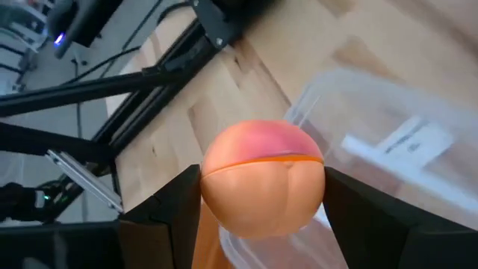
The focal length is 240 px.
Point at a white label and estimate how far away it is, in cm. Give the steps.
Pixel: (415, 144)
Opposite edges: (398, 159), (437, 125)
Size in pixels = √((437 - 398)² + (159 - 125)²) = 52 px
True size ≈ 4.0 cm
Distance = focal length · true size / size in pixels = 240 · 4.0 / 52 = 18.5 cm
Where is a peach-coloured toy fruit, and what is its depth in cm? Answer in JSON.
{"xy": [263, 181], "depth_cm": 8.4}
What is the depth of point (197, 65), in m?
0.364
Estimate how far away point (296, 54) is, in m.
0.285
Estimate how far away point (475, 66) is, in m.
0.192
